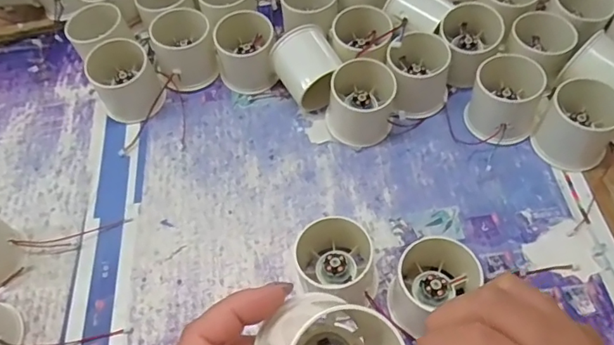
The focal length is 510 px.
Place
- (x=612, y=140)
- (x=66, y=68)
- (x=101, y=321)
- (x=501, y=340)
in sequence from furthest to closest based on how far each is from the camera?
(x=66, y=68)
(x=612, y=140)
(x=101, y=321)
(x=501, y=340)

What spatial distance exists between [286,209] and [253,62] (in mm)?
150

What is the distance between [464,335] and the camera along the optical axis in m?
0.207

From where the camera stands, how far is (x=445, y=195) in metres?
0.395

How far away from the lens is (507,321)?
0.213 m

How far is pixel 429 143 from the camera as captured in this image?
422mm

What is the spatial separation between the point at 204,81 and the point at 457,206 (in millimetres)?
248

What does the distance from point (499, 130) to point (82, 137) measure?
355 mm

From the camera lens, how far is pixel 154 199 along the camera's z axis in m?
0.415

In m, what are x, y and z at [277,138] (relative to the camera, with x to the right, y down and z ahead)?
(-0.026, -0.029, 0.438)

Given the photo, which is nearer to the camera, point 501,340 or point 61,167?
point 501,340

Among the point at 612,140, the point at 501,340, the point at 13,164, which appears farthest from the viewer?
the point at 13,164

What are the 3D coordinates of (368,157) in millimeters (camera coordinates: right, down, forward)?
(51, -12, 420)

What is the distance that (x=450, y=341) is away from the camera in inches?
8.22

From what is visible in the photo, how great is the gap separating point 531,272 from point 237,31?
1.043 feet

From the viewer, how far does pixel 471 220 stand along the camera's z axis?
0.380 meters

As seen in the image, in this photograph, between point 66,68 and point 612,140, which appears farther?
point 66,68

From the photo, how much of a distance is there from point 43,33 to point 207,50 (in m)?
0.204

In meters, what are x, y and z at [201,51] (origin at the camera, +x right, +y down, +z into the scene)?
(-0.094, -0.108, 0.453)

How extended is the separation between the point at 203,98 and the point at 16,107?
18.0 cm

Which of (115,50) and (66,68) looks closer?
(115,50)

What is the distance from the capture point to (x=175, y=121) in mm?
451

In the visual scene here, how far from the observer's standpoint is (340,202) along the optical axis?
0.399 m
